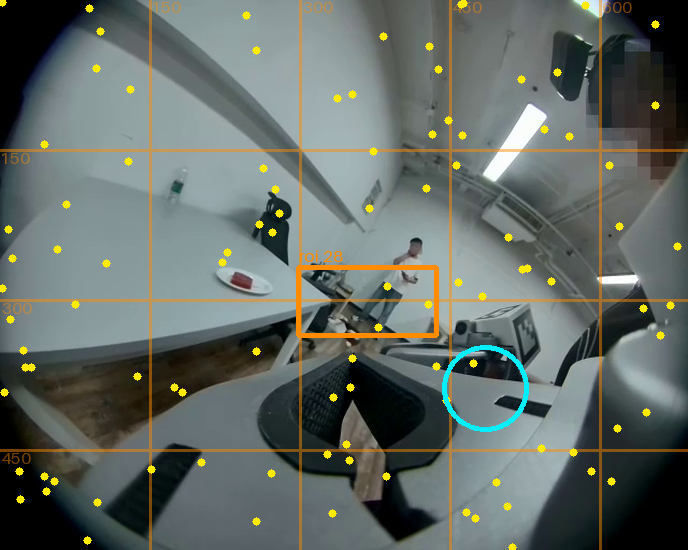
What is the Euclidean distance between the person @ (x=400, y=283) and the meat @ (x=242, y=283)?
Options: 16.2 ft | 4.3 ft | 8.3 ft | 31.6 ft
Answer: 8.3 ft
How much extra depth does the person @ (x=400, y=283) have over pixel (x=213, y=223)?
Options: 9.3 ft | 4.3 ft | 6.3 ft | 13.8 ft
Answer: 6.3 ft
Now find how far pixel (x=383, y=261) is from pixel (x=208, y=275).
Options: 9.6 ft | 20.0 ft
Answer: 9.6 ft
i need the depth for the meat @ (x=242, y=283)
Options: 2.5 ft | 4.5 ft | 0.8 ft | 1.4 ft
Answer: 1.4 ft
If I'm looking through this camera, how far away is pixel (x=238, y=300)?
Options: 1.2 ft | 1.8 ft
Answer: 1.2 ft
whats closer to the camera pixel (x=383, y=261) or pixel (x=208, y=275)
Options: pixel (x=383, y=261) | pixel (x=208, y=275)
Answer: pixel (x=208, y=275)
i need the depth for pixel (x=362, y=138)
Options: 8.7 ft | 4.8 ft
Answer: 4.8 ft
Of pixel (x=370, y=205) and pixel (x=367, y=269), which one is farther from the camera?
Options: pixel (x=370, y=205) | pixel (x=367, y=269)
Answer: pixel (x=367, y=269)
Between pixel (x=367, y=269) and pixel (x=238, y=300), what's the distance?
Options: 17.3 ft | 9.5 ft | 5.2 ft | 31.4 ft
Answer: 9.5 ft
